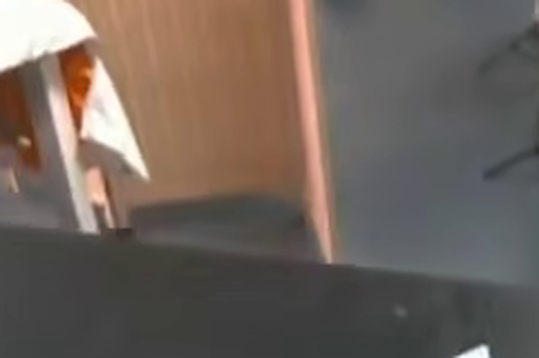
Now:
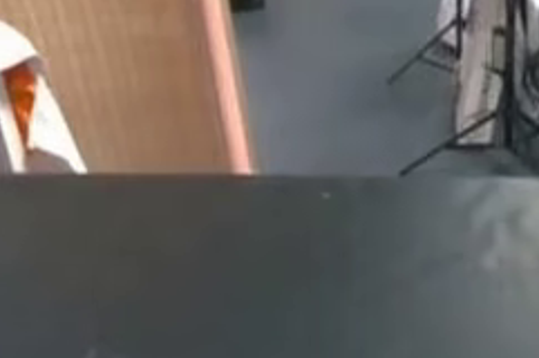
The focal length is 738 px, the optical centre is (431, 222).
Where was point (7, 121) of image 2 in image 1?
[60, 108]
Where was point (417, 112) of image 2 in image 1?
[506, 106]
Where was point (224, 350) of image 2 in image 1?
out of view
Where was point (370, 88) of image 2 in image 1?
[458, 75]
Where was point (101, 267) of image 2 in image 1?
out of view
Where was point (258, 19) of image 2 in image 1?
out of view
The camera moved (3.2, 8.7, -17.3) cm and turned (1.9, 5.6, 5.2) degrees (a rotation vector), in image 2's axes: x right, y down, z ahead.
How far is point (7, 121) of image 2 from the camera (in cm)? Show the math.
Same point in image 1: (60, 108)
Lens distortion: small
Corrected for the turn = (60, 108) rotated by (-1.9, -5.6, -5.2) degrees = (-42, 166)
Disparity in x = -42 − 7 = -49 px
Pixels from centre = -42 − 431 = -473 px
Depth = (focal length × move right − pixels from centre × move ahead) ÷ disparity = (738 × 3.2 − (-473) × (-17.3)) ÷ (-49) = (2361.6 − 8182.9) ÷ (-49) = -5821.3 ÷ (-49) = 118.8 cm
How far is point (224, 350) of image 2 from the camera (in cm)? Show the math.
Same point in image 1: out of view, so can't triangulate
Estimated depth ≈ 40.3 cm
